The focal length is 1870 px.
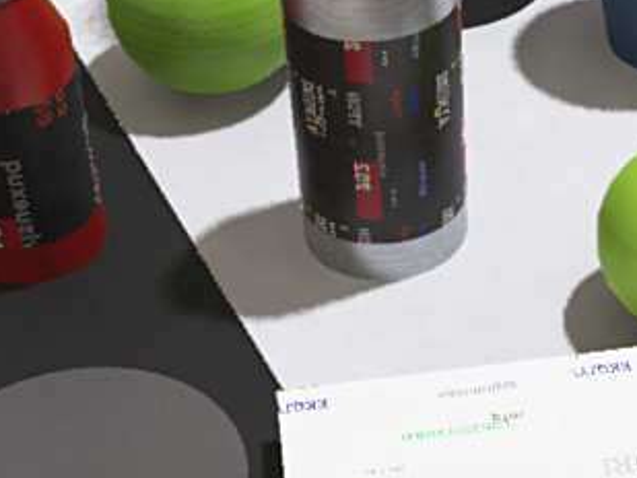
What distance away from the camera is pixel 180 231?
2.063ft

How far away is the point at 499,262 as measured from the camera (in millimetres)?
601

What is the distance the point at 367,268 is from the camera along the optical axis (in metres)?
0.597

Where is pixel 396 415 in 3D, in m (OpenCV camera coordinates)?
(0.022, 0.050, 0.529)

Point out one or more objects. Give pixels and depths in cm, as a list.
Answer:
- bottle (374,44): 54.2 cm

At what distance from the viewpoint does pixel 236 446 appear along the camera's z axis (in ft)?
1.784

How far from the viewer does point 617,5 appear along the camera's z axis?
66.7cm

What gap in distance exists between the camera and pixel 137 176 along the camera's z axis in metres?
0.655

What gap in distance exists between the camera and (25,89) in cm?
56.9

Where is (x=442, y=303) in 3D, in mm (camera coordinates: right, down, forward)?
(39, 20, 588)

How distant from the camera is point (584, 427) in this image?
0.519 meters
